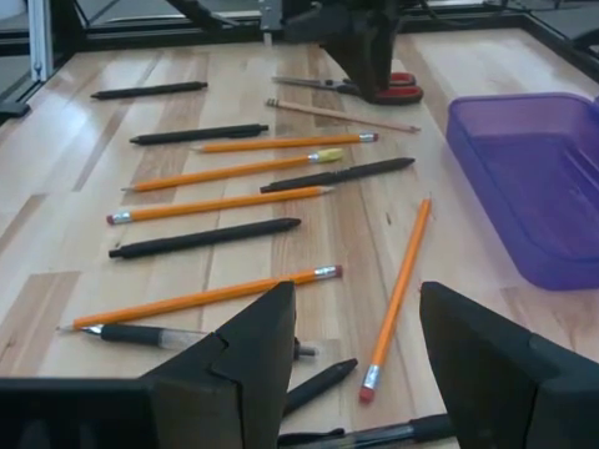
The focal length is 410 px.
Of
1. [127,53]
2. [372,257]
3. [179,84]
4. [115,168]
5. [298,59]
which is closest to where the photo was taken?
[372,257]

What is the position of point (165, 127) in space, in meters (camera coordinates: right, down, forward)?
(-0.147, -0.106, 0.454)

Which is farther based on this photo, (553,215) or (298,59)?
(298,59)

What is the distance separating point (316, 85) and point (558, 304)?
1.241 feet

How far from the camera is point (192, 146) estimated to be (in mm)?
421

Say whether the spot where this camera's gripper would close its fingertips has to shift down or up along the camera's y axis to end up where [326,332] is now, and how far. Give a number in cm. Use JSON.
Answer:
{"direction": "down", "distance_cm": 4.7}

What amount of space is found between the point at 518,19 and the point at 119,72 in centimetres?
63.1

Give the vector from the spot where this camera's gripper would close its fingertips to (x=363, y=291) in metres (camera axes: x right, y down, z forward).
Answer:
(0.027, 0.025, 0.161)

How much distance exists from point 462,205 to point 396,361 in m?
0.158

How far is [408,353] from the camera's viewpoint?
23.4 cm

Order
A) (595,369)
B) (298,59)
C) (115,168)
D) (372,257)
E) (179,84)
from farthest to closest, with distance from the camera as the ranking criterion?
(298,59), (179,84), (115,168), (372,257), (595,369)

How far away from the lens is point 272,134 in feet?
1.414

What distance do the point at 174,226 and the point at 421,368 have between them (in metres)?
0.214

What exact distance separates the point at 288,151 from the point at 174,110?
170 mm

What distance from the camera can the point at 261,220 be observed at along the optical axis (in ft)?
1.083

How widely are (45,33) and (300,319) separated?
58.0 cm

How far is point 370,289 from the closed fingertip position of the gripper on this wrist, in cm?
16.7

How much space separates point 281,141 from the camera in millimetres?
409

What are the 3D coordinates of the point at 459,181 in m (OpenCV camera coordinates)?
(0.142, -0.038, 0.352)

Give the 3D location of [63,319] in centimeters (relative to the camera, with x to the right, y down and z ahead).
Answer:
(-15.2, 6.2, 26.9)

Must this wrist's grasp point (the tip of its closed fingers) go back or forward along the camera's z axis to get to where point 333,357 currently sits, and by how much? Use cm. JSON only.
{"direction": "forward", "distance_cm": 12.7}

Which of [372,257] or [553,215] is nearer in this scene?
[372,257]

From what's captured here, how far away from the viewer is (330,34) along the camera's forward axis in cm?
36.2

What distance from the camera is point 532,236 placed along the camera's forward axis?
25.1 cm

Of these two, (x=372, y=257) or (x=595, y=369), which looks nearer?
(x=595, y=369)

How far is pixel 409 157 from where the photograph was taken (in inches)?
15.13

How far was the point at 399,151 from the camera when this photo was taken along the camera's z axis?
1.289 feet
